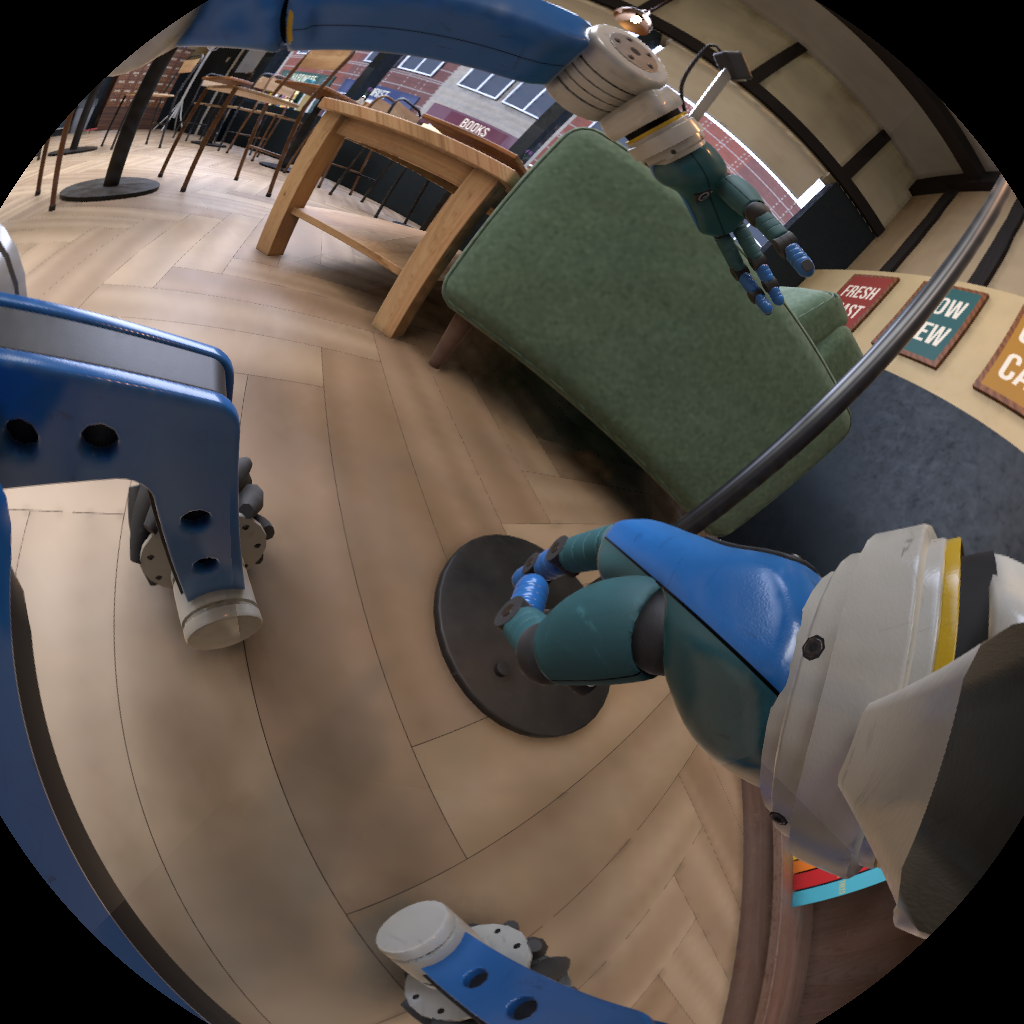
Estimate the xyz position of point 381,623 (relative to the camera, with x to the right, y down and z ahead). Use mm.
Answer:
(-125, 107, 318)

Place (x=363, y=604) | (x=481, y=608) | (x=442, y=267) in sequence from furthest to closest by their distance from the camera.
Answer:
(x=442, y=267) → (x=481, y=608) → (x=363, y=604)

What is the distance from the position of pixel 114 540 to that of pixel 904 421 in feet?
6.332

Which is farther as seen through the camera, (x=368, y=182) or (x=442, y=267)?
(x=368, y=182)

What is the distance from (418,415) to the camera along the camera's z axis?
568 millimetres

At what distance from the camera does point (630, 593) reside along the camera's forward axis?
3.26 inches

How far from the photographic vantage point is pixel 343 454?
0.414 meters

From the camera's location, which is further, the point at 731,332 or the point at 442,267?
the point at 442,267

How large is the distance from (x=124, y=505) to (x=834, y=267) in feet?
12.837

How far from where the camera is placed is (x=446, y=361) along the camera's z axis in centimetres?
76.9

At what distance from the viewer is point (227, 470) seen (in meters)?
0.109

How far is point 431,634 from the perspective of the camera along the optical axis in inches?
13.61

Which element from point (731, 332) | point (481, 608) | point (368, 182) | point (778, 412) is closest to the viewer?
point (481, 608)

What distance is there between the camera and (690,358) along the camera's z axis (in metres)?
0.539

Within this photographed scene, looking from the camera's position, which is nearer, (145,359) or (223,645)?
(145,359)

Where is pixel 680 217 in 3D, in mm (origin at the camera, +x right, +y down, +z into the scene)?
(277, -484, 403)

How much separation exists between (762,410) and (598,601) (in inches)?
27.02

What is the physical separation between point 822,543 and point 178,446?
4.778 ft

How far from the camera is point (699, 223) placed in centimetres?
21.1

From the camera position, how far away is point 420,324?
32.40 inches

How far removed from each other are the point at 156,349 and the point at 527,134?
3279 mm

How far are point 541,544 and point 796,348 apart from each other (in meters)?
0.601

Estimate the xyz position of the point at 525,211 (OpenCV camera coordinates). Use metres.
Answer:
(0.023, -0.507, 0.457)
